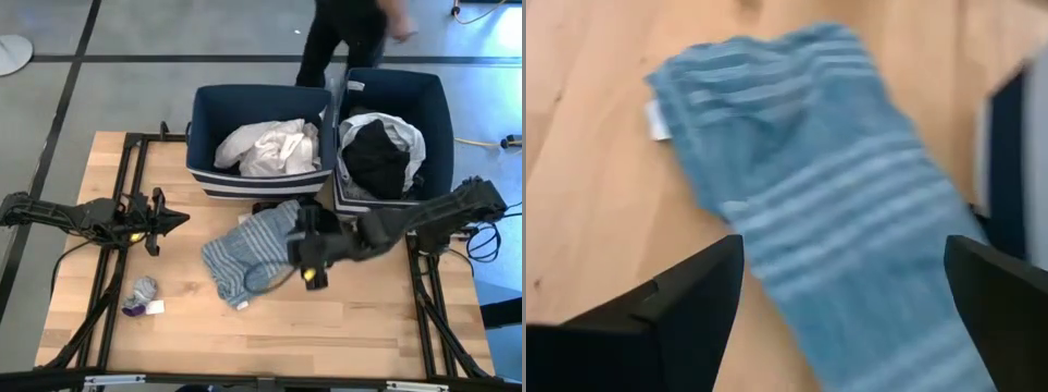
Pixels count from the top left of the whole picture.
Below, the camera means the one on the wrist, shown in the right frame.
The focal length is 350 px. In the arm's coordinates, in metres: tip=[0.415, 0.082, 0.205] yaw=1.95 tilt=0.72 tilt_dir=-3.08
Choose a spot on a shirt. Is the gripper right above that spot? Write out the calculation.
Shirt: pixel (825, 207)
Spot straight below the gripper: (767, 289)
Gap right in the picture ≈ 0.043 m
Gap up in the picture ≈ 0.065 m
Picture right, in the arm's axes = (cos(yaw), sin(yaw)) = (cos(1.95), sin(1.95)) = (-0.370, 0.929)
Picture up, in the arm's axes = (-sin(yaw), cos(yaw)) = (-0.929, -0.370)
Move = gap right * picture right + gap up * picture up = 0.043 * (-0.370, 0.929) + 0.065 * (-0.929, -0.370) = (-0.076, 0.016) m
Target = tip + move = (0.415, 0.082) + (-0.076, 0.016) = (0.339, 0.098) m
Distance to move = sqrt((-0.076)^2 + 0.016^2) = 0.078 m
Lined up (within 0.02 m)? 0.078 >= 0.02, so no
